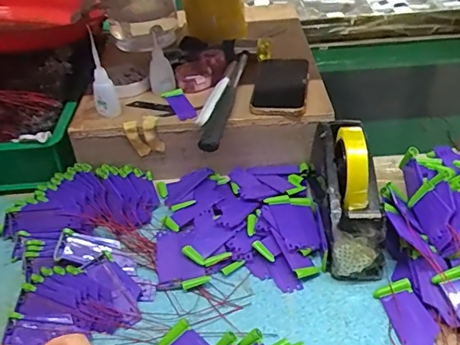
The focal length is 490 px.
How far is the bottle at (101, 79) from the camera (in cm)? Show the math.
Edges: (87, 25), (111, 118)
True size ≈ 12.4 cm
Size in pixels = √((111 - 87)² + (118 - 25)²) = 96 px
Depth = focal length × true size / size in pixels = 490 × 12.4 / 96 = 63.3 cm
